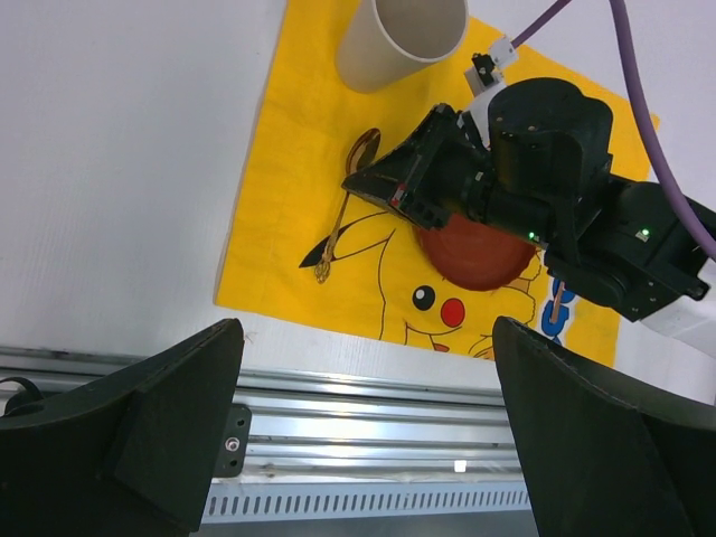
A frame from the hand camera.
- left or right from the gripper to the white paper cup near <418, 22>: right
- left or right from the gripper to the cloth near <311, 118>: left
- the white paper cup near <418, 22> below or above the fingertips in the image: above
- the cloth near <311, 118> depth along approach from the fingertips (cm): 32
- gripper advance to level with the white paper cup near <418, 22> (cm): 35
